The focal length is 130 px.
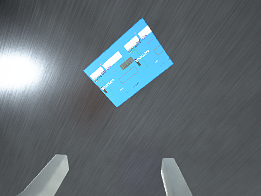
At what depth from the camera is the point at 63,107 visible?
0.627ft

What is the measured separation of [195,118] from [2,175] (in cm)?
34.2

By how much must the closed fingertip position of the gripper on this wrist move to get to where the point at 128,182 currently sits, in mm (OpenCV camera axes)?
(6, 111, 151)

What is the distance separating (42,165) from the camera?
0.737 feet

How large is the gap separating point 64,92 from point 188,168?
0.242 meters

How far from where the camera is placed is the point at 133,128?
203mm

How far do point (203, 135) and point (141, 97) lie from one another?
0.122 m

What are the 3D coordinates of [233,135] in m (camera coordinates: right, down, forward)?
(0.168, 0.061, 0.209)

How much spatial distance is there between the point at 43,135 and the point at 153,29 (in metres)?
0.222

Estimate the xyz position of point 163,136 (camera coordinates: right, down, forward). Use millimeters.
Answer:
(53, 62, 209)

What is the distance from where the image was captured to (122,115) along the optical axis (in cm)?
19.6

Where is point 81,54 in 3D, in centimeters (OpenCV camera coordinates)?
(-6.2, -5.6, 16.8)

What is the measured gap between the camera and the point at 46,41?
16.2 cm

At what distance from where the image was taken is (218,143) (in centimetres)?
21.4

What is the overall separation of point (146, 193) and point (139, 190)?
16 mm

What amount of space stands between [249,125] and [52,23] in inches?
12.47

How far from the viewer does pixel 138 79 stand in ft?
0.492

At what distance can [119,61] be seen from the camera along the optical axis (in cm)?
14.4

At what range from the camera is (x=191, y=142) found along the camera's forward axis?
21.3 centimetres
